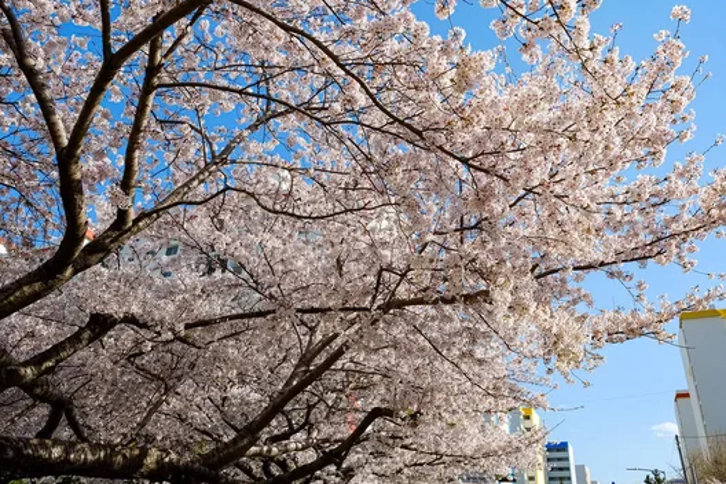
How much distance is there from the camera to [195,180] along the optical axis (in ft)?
14.8

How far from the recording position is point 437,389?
6030 millimetres

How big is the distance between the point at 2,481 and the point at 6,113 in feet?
12.4

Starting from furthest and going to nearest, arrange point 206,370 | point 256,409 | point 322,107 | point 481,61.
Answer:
point 256,409 → point 206,370 → point 322,107 → point 481,61

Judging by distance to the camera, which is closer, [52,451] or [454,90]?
[454,90]

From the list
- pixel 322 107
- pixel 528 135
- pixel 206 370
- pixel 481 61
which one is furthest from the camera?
pixel 206 370

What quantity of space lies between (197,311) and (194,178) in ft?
9.71

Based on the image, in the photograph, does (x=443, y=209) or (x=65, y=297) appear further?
(x=65, y=297)

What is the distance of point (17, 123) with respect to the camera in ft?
18.4

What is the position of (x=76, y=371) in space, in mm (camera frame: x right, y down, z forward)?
(-3739, 1700, 7082)

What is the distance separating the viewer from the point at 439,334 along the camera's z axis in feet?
18.6

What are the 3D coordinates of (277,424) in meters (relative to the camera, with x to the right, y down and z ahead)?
(-1.32, 2.81, 8.22)

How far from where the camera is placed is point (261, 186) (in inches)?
263

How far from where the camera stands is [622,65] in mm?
3687

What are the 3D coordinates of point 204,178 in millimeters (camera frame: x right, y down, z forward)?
(-1365, -550, 4644)

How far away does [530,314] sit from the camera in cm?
352

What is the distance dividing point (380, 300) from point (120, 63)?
3.06 meters

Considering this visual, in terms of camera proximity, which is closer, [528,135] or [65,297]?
[528,135]

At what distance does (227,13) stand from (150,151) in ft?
9.34

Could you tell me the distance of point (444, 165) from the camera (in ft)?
12.8

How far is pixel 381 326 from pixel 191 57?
10.0ft

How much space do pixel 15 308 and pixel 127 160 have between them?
119cm

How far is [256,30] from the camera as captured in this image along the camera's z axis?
4.06m
